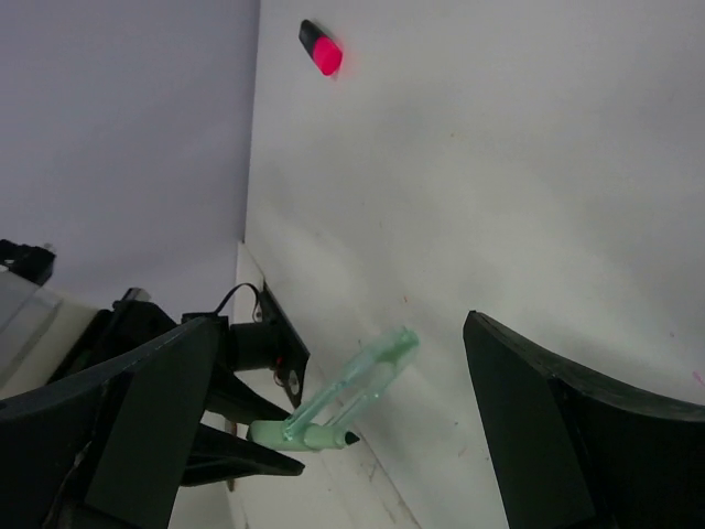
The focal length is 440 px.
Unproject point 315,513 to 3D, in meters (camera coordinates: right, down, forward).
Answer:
(-0.044, 0.277, 0.487)

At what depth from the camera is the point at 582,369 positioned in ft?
0.31

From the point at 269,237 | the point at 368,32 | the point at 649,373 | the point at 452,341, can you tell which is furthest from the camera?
the point at 269,237

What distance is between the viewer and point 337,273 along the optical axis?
0.42 m

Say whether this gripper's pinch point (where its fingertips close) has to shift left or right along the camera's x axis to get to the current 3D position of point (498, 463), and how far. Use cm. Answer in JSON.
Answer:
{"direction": "right", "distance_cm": 4.4}

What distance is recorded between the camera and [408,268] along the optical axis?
1.004ft

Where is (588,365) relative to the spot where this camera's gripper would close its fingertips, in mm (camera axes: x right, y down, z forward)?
(103, 22, 32)

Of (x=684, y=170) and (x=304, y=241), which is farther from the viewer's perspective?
(x=304, y=241)

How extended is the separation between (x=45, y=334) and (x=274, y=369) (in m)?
0.40

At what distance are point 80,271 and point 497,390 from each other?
2.517 ft

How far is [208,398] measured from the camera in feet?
0.77

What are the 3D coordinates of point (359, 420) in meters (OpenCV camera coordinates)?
(0.004, 0.134, 0.382)

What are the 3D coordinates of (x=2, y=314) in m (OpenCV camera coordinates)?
(-0.128, 0.017, 0.157)

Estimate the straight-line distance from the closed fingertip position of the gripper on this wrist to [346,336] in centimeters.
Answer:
25.7

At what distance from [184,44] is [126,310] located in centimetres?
57.6

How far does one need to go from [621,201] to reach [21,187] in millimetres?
760

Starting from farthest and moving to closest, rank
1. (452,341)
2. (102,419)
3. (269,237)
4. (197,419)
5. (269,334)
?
1. (269,237)
2. (269,334)
3. (452,341)
4. (197,419)
5. (102,419)

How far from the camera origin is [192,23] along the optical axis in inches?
25.25

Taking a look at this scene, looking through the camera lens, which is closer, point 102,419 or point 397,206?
point 102,419

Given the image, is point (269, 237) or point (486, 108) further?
point (269, 237)

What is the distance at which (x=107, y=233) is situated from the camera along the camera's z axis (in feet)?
2.31

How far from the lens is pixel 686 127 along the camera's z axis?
146 millimetres

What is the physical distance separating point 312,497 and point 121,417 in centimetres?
47.0

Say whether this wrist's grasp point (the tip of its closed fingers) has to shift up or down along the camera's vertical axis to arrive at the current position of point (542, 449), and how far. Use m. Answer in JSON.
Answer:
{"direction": "down", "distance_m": 0.018}

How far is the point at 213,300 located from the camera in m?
0.82

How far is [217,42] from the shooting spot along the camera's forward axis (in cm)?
66.3

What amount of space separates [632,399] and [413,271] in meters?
0.23
